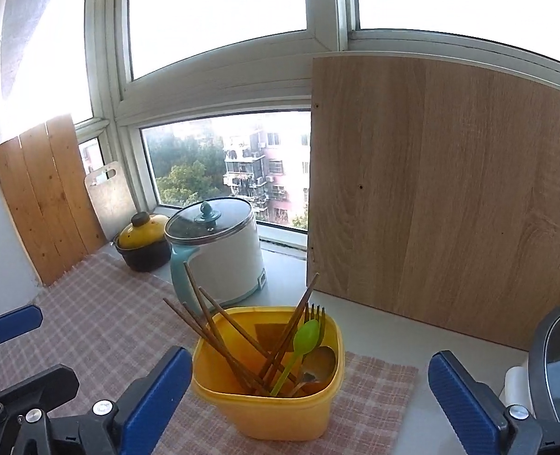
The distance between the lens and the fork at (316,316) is 28.8 cm.
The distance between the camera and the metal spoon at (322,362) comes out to 26.8 cm.
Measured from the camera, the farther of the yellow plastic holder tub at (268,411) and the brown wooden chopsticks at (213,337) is the brown wooden chopsticks.
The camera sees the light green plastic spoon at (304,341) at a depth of 28.2 cm.
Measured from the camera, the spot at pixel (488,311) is 34.7 cm away.
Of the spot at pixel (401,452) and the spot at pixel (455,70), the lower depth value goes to the spot at pixel (401,452).
